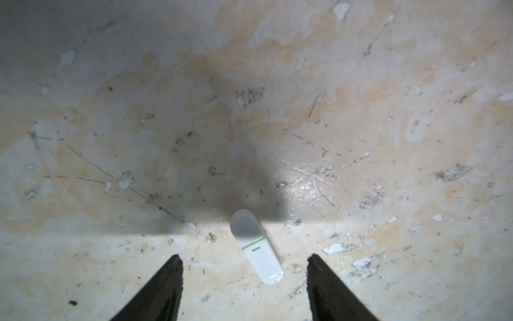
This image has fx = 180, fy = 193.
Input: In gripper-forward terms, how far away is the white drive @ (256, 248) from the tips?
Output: 1.4 cm
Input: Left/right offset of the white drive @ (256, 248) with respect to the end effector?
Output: 0.3 cm right
